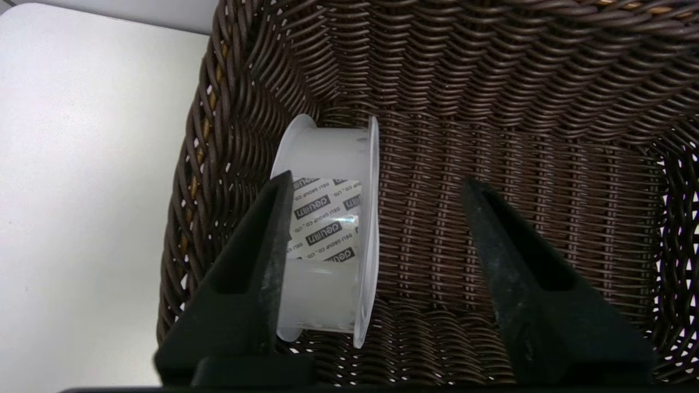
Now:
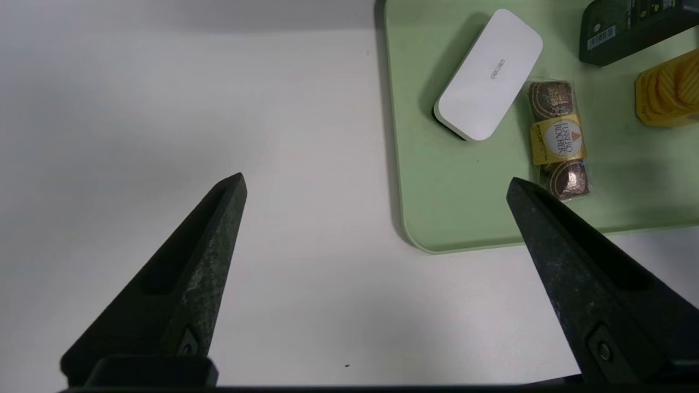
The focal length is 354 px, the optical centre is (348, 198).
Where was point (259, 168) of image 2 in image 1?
out of view
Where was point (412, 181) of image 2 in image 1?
out of view
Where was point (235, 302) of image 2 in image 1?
out of view
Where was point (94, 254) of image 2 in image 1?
out of view
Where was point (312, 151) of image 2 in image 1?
out of view
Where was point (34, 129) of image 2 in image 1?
out of view
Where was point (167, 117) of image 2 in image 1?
out of view
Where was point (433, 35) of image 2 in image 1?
out of view
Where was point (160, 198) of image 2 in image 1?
out of view
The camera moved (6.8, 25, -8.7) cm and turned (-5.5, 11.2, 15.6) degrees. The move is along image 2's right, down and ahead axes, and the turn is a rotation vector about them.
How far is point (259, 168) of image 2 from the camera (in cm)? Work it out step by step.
Same point in image 1: out of view, so can't triangulate
Depth ≈ 32.3 cm
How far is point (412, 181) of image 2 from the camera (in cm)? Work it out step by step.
Same point in image 1: out of view, so can't triangulate
Depth ≈ 34.2 cm
